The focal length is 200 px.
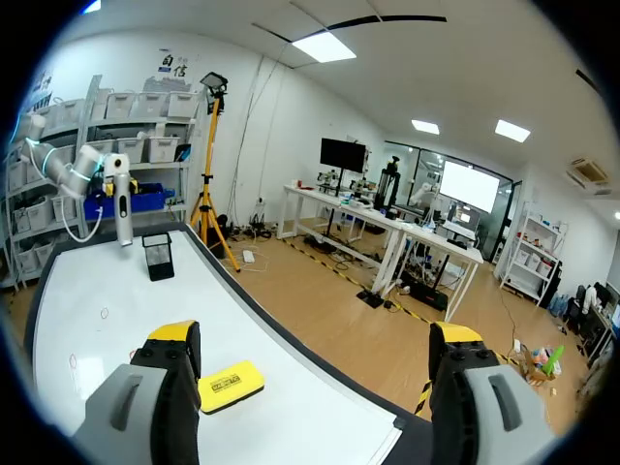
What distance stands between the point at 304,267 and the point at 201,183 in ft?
5.327

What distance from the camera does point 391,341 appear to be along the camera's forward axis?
4.425 feet

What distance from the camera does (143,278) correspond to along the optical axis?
379 mm

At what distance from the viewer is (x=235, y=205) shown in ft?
8.861

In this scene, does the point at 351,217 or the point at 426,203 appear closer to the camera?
the point at 426,203

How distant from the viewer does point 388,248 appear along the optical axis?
1.783 meters

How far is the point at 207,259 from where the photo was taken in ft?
1.812

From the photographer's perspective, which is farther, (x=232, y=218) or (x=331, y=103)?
(x=331, y=103)

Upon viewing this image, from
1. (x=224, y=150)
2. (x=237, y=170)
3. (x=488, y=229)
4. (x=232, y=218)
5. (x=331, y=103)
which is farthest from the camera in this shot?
(x=488, y=229)

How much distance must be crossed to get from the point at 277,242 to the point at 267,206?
0.761 meters

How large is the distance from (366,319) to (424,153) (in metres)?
5.132

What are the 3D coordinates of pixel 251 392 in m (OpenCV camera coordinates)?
(-0.090, 0.221, 0.217)

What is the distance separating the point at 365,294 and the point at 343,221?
239.0 centimetres

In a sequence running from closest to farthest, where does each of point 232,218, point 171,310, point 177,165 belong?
point 171,310 → point 177,165 → point 232,218

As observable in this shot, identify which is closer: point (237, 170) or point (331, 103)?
point (237, 170)

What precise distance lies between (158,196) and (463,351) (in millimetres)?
2005

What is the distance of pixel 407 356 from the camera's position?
119.7cm

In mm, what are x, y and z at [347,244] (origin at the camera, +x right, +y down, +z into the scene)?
(500, 117, 3148)

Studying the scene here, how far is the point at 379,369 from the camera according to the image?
1.089 meters

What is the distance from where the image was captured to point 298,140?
313.6 cm

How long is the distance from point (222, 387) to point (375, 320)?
1.601 meters

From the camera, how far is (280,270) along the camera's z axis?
2.057 meters

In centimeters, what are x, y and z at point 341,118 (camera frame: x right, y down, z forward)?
(54.6, -244.5, 369.6)
